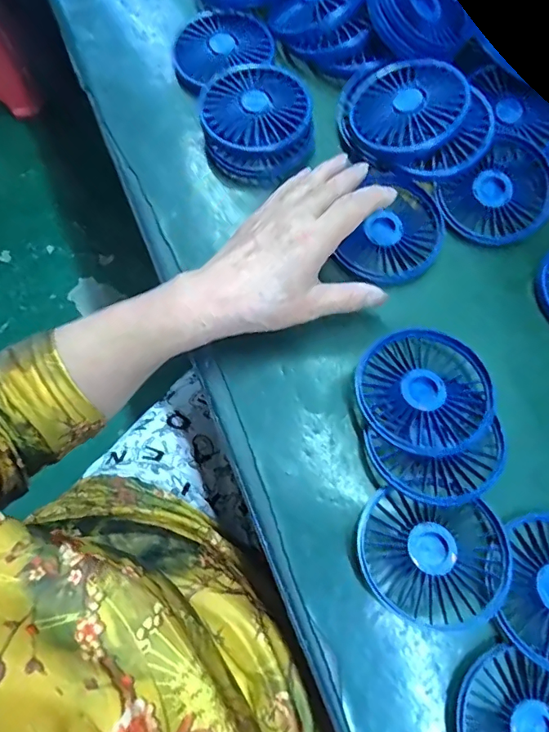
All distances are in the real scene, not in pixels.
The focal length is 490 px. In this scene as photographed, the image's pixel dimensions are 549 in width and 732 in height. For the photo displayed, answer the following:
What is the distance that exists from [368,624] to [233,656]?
9.1cm

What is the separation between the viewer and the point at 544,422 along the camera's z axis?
336 mm

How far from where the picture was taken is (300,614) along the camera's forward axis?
1.000 ft

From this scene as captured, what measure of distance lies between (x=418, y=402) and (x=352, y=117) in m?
0.234

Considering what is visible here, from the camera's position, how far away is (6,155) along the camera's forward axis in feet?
4.067

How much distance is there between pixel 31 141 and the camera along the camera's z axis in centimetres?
123.5

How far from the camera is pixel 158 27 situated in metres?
0.441

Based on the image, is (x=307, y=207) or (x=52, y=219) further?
(x=52, y=219)

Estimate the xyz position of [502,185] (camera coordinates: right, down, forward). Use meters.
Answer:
(0.175, -0.138, 0.373)

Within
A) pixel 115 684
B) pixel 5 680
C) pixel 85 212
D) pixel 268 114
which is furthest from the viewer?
pixel 85 212

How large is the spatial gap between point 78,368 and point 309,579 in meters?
0.199

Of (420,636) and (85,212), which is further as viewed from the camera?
(85,212)

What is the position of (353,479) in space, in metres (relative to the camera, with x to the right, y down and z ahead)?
(0.052, 0.076, 0.323)

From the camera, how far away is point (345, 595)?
306 mm

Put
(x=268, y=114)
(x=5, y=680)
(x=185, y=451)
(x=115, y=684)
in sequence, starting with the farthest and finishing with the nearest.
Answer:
(x=185, y=451), (x=268, y=114), (x=115, y=684), (x=5, y=680)

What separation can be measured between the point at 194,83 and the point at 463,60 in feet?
0.731

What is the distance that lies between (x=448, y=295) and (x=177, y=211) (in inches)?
8.71

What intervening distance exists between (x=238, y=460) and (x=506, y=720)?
21.6 centimetres

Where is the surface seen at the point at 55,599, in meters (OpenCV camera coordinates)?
(-0.094, 0.100, 0.209)

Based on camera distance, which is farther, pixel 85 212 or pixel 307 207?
pixel 85 212

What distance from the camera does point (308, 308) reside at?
1.054 ft

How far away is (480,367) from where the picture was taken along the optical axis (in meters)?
0.325

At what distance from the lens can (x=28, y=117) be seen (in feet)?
4.134
